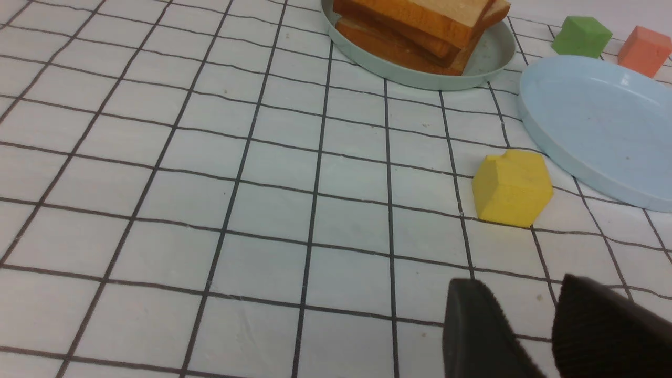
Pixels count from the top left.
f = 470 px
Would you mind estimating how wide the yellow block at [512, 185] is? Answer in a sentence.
The real width of the yellow block at [512, 185] is roughly 56 mm.
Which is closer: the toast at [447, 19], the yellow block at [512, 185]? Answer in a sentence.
For the toast at [447, 19] versus the yellow block at [512, 185], closer to the camera is the yellow block.
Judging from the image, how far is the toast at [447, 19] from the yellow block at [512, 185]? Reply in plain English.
Straight-line distance, the toast at [447, 19] to the yellow block at [512, 185]: 171 mm.
